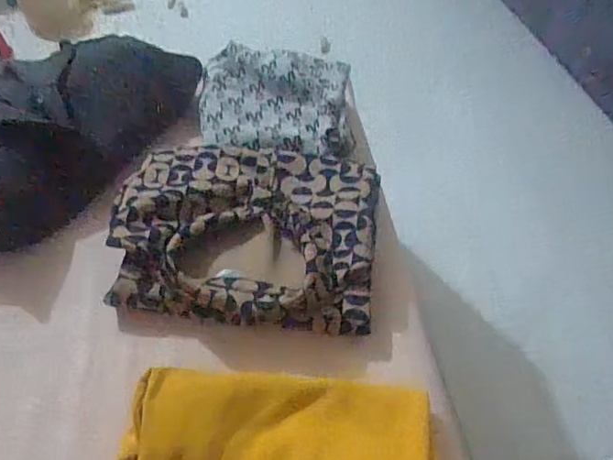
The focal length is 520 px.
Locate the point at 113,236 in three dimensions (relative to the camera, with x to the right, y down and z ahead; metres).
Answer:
(-0.243, 0.009, 0.648)

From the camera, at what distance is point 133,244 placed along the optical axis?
64.9 cm

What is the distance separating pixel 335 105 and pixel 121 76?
0.342 m

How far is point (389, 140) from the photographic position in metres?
2.040

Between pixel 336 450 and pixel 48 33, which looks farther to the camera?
pixel 48 33

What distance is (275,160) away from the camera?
29.99 inches

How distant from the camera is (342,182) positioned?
743mm

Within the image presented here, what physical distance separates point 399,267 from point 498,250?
50.13 inches

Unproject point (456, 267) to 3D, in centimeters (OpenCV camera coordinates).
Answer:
(54.4, 13.5, 192.9)

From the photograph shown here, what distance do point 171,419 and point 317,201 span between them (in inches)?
13.58

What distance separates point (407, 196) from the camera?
81.79 inches

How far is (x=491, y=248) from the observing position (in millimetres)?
1899

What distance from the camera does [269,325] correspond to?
2.114 feet

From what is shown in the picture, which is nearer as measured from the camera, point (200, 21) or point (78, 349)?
point (78, 349)

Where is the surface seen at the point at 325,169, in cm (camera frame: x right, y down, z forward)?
(2.7, -8.6, 75.6)

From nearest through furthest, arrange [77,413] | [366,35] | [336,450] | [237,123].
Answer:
[336,450] → [77,413] → [237,123] → [366,35]

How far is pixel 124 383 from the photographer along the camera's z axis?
601 mm

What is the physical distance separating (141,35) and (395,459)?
6.576 feet

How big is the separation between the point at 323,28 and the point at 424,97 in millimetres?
452

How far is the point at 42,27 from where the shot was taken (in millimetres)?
2022

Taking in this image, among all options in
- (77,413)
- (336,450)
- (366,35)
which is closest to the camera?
(336,450)

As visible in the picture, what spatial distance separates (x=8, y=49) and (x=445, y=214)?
1.732 metres

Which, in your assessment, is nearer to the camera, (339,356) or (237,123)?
(339,356)
